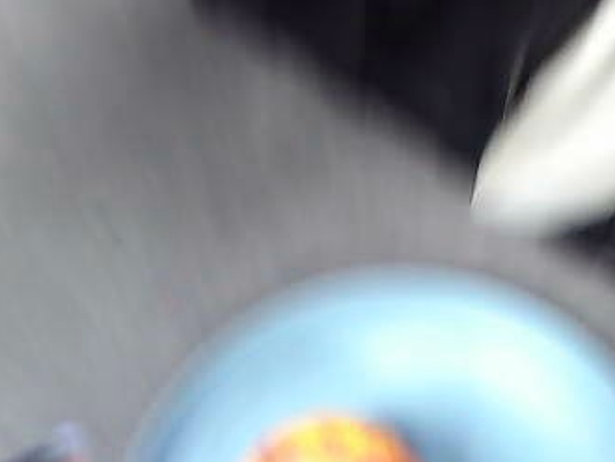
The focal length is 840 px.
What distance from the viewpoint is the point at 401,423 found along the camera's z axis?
309mm

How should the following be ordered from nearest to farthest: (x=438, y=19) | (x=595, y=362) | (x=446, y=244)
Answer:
(x=595, y=362)
(x=446, y=244)
(x=438, y=19)

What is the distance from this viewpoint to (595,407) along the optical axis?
0.291m

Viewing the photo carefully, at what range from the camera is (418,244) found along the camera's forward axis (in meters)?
0.340

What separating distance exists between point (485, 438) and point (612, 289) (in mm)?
78

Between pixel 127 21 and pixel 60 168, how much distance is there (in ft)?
0.259

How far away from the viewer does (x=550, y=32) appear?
0.355m

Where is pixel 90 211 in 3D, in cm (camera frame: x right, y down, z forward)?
(-9.3, -0.8, 37.0)

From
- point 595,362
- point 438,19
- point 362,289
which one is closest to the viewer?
point 595,362

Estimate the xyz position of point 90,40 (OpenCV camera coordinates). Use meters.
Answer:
(-0.100, -0.088, 0.407)

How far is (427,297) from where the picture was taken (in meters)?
0.308

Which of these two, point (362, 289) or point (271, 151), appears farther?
point (271, 151)

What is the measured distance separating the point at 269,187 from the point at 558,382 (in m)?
0.145

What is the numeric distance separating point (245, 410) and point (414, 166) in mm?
125

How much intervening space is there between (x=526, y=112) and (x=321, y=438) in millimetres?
116

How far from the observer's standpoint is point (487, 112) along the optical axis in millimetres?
343

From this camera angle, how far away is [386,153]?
359 mm

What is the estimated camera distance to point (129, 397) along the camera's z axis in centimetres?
33.1

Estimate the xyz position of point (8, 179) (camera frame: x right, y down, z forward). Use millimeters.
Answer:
(-131, -22, 383)

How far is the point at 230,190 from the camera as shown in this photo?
0.363 meters

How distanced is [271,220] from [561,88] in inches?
6.01

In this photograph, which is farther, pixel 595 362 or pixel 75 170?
pixel 75 170

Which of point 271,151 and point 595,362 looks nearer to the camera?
point 595,362
